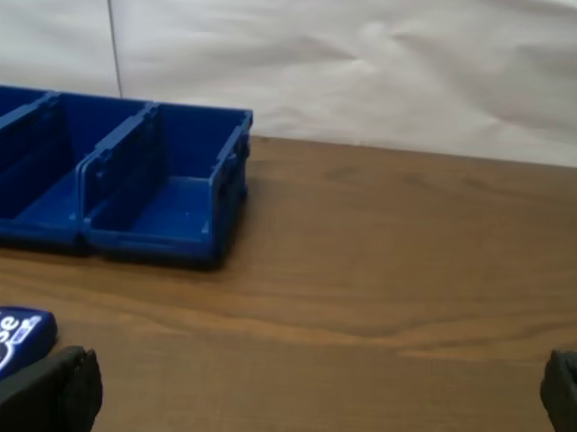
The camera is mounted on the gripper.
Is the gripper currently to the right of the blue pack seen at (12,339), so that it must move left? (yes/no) Yes.
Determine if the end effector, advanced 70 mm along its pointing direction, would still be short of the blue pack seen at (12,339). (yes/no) Yes.
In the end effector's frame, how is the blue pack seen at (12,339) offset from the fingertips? Left: 183 mm, down: 123 mm and forward: 127 mm.
